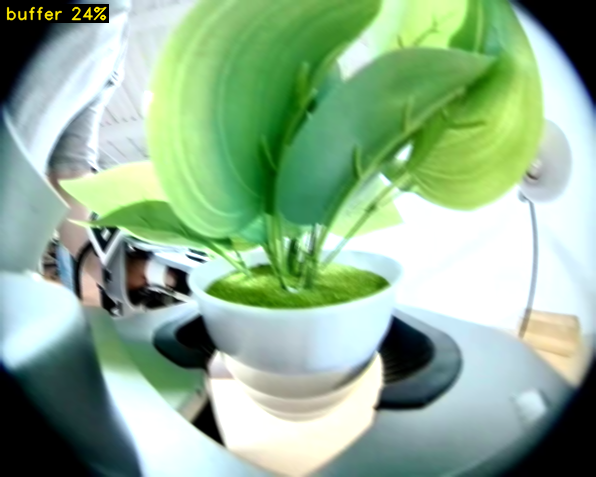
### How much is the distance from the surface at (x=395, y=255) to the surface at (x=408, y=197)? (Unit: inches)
12.6

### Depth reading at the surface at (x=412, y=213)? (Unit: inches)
23.8

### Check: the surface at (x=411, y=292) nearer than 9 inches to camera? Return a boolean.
false

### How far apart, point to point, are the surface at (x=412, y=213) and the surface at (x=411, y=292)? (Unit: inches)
15.5

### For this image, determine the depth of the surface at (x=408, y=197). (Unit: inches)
24.6

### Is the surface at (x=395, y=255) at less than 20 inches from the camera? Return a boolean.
false

